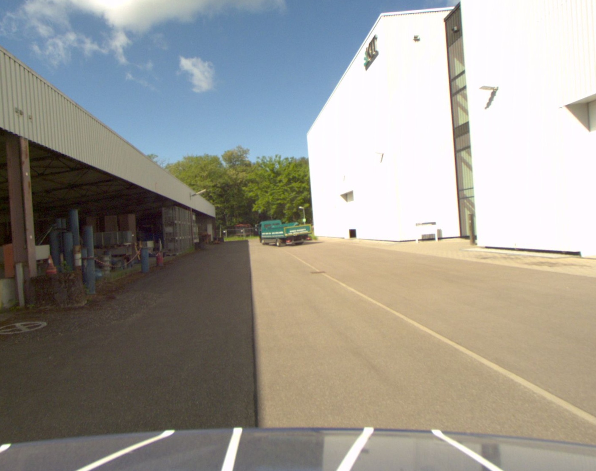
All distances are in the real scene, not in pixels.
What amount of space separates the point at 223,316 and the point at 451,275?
23.6 feet

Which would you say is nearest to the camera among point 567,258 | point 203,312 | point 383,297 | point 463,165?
point 203,312

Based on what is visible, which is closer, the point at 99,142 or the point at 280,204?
the point at 99,142

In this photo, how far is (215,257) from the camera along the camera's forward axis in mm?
24161

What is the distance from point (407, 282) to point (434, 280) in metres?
0.68

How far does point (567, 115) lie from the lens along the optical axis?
12446 millimetres

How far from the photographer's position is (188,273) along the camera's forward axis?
51.0 feet

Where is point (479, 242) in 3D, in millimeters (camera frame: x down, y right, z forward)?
(300, 7112, 17078)

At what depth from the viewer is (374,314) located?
7.86 metres

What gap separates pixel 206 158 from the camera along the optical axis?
223ft

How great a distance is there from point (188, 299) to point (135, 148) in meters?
10.1

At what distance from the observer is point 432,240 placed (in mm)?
25977

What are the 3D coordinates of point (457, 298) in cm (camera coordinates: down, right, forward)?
(134, 326, 883)

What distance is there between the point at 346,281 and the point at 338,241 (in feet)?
73.2

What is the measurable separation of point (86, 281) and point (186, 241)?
20162mm

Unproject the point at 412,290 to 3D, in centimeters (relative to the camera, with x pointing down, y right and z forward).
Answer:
(135, 266, 1001)

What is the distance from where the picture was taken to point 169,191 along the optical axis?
24044 millimetres

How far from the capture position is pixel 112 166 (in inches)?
535

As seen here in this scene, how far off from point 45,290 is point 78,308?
2.55ft

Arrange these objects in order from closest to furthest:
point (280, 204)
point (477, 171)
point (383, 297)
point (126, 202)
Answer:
1. point (383, 297)
2. point (477, 171)
3. point (126, 202)
4. point (280, 204)

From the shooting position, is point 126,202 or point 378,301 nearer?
point 378,301

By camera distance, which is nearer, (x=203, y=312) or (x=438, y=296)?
(x=203, y=312)

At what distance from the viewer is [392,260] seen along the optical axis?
1692cm
